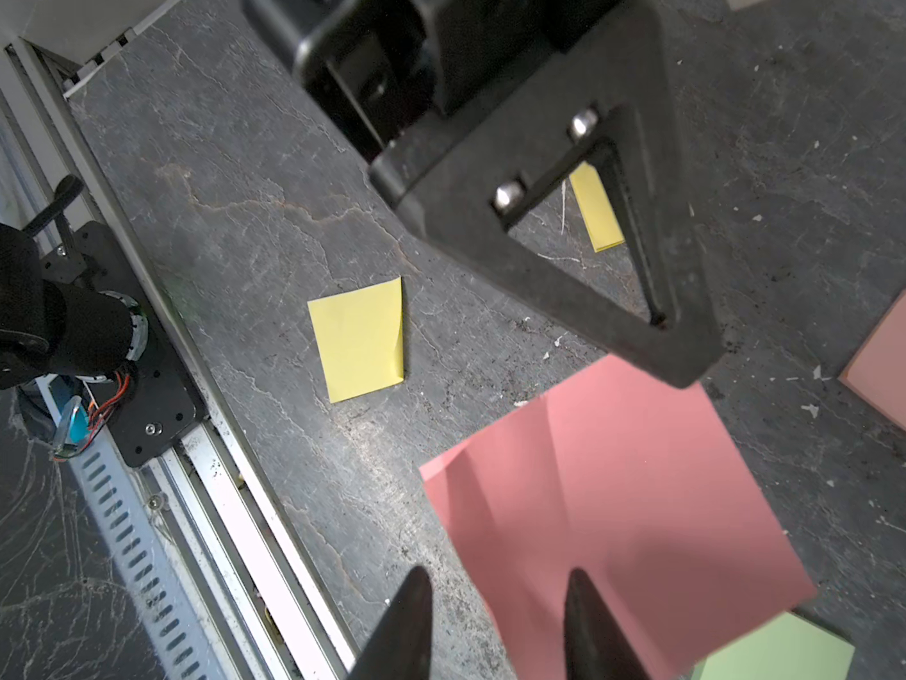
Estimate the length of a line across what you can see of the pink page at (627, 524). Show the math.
Real size ≈ 7.5 cm
Edge pixels: (487, 603), (742, 460)
Size in the image = √((742 − 487)² + (603 − 460)²) = 292 px
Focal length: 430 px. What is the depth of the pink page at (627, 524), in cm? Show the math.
Depth = focal length × real size / size in the image = 430 × 7.5 / 292 = 11.0 cm
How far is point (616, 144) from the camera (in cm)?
9.9
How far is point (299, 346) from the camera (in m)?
0.344
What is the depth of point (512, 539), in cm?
11.3
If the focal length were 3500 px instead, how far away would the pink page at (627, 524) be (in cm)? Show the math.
Depth = focal length × real size / size in the image = 3500 × 7.5 / 292 = 89.9 cm
